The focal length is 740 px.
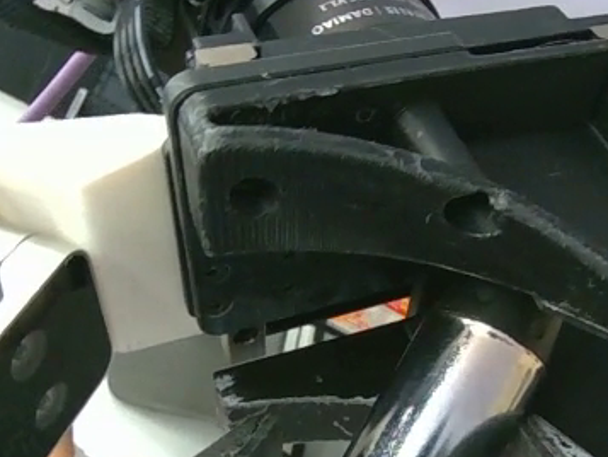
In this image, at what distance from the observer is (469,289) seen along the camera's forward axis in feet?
0.43

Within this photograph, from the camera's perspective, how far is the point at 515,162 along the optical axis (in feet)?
0.42

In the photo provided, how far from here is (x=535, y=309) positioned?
0.13 m

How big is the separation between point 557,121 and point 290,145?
0.180ft

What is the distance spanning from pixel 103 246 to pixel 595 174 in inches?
3.60

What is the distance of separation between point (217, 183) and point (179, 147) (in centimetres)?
1.6

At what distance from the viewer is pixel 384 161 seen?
0.355ft

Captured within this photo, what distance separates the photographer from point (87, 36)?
214 mm

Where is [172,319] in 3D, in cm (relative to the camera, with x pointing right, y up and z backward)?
(-2.8, -2.0, -16.4)

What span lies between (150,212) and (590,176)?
8.1cm

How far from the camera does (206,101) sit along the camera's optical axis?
0.11 meters

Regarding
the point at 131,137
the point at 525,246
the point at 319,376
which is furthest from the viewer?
the point at 319,376

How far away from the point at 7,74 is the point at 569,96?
3.669ft

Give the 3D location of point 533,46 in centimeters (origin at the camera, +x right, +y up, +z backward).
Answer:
(4.3, 3.4, -13.7)

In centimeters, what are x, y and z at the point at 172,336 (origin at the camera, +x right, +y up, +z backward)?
(-2.9, -2.4, -16.9)

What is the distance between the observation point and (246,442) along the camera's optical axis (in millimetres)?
116

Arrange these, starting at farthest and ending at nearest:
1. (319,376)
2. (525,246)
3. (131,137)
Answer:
(319,376)
(131,137)
(525,246)

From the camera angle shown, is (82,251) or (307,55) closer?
(307,55)

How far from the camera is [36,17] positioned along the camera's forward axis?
0.681ft

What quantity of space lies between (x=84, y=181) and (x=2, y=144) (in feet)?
0.06

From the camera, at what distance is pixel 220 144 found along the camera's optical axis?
106mm

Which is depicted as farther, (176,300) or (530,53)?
(176,300)

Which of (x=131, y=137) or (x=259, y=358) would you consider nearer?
(x=131, y=137)
